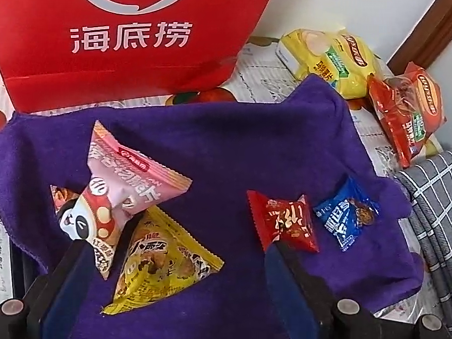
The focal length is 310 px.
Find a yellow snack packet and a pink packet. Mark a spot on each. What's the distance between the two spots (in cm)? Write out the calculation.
Yellow snack packet: at (164, 260), depth: about 17.7 cm
Pink packet: at (127, 182), depth: about 19.2 cm
Offset across the image: about 5.1 cm
Depth offset = 19.2 - 17.7 = 1.5 cm
Straight-line distance = sqrt(offset across the image^2 + depth offset^2) = sqrt(5.1^2 + 1.5^2) = 5.3 cm
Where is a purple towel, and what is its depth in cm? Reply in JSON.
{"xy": [217, 328], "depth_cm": 20.5}
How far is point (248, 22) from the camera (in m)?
0.24
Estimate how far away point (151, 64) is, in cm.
26.3
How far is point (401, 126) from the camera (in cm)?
32.5
